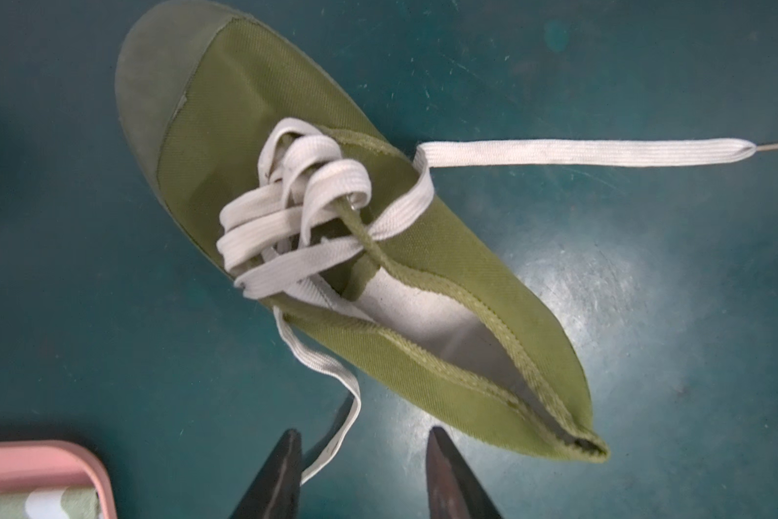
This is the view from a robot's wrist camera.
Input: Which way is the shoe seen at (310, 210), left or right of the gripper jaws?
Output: left
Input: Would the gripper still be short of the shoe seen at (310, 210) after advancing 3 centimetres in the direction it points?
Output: yes
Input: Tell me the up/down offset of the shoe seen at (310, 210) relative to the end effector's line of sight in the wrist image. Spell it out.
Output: five centimetres up
